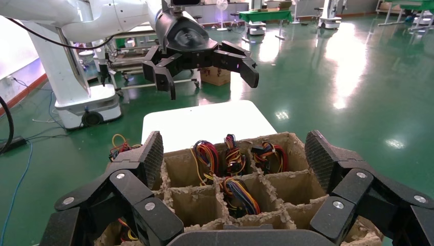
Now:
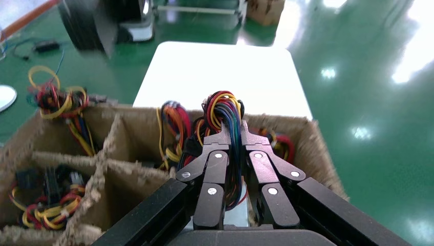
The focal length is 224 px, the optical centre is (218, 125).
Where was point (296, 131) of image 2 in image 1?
[284, 142]
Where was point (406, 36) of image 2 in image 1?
[330, 72]
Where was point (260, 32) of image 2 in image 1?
[216, 92]
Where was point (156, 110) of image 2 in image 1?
[190, 150]
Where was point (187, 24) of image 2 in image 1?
[149, 97]
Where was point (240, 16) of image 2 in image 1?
[196, 82]
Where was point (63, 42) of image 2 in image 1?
[28, 137]
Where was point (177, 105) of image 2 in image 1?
[205, 141]
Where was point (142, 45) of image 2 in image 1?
[113, 123]
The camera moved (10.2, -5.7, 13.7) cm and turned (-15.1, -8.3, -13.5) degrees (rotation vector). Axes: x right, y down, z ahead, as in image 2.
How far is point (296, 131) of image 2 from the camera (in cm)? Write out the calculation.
In image 1: (284, 142)
Lens distortion: small
With the camera's turn undone = (284, 142) rotated by (15.1, 8.3, 13.5) degrees = (322, 102)
Disparity in y = 102 − 131 = -29 px
Pixels from centre = 102 − 125 = -23 px
Depth = (focal length × move down − pixels from centre × move ahead) / disparity = (224 × (-5.7) − (-23) × 13.7) / (-29) = (-1276.8 − (-315.1)) / (-29) = -961.7 / (-29) = 33.2 cm
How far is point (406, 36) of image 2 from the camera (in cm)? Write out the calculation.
In image 1: (330, 72)
Lens distortion: small
With the camera's turn undone = (330, 72) rotated by (15.1, 8.3, 13.5) degrees = (407, 34)
Disparity in y = 34 − 36 = -2 px, too small to triangulate
Depth ≈ 264.6 cm
